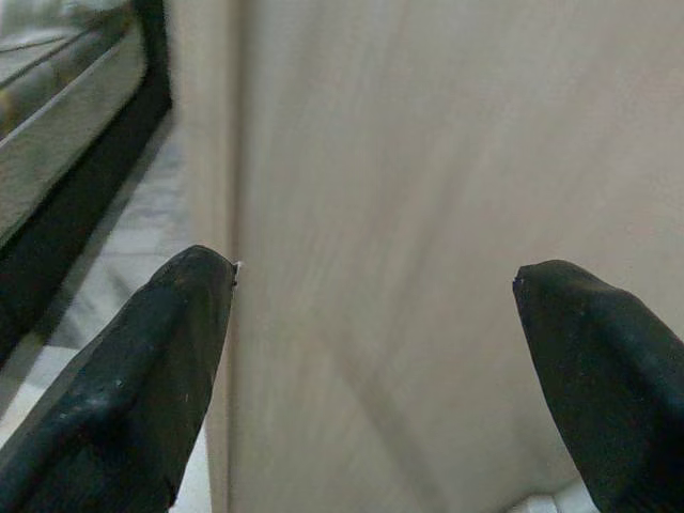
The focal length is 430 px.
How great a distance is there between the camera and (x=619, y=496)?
0.224ft

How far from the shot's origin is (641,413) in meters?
0.060

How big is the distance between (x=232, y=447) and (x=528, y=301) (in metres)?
0.282

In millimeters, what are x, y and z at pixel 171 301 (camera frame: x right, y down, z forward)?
(-28, 8, 71)

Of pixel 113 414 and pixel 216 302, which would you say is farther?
pixel 216 302

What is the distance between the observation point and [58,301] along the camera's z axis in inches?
34.89

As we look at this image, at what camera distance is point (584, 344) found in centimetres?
7.3

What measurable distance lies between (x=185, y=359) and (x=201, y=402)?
0.015 m

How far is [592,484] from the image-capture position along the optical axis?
7.4 centimetres

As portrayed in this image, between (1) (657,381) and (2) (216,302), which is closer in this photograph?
(1) (657,381)

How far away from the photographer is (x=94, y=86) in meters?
0.939

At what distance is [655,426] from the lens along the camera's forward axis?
0.058m

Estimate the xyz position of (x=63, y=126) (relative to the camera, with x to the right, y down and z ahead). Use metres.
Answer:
(-0.560, -0.252, 0.874)

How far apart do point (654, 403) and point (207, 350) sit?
0.073 metres

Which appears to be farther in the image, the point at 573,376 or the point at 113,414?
the point at 573,376

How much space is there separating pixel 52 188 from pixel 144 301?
0.966m

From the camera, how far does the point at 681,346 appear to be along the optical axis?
0.209ft

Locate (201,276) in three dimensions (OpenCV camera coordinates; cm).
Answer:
(-2.7, 0.5, 8.3)

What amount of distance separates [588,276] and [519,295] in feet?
0.061

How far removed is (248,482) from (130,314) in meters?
0.355

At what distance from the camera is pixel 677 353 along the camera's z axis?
0.062 m
